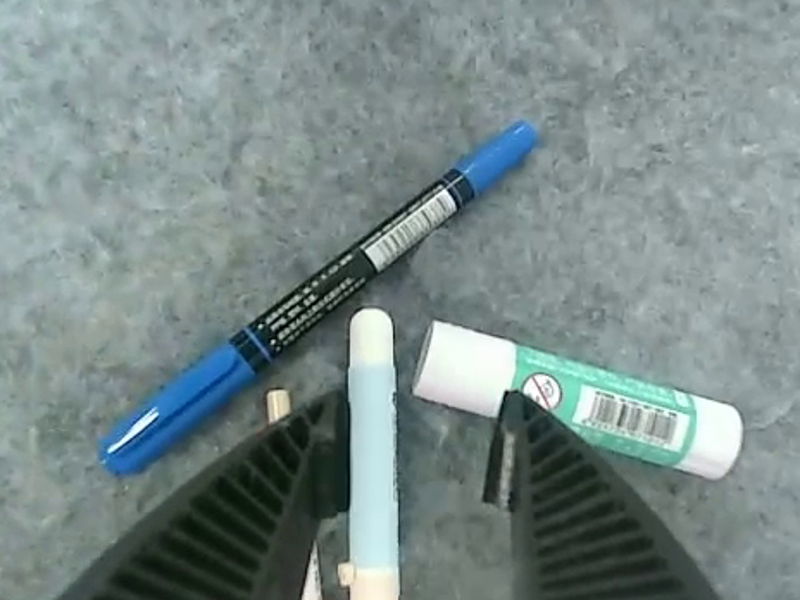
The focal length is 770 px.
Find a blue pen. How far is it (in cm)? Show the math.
Pixel: (333, 283)
Endpoints: (105, 467), (529, 122)
Apparent size = √((529 − 105)² + (467 − 122)²) = 547 px
True size ≈ 14.0 cm
Distance from the camera = focal length × true size / apparent size = 770 × 14.0 / 547 = 19.7 cm
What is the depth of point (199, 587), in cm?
9.0
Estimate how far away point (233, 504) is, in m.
0.10
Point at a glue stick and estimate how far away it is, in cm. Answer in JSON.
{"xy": [583, 404], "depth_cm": 18.9}
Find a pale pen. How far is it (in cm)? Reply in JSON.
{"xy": [371, 397], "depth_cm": 19.2}
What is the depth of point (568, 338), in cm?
20.9
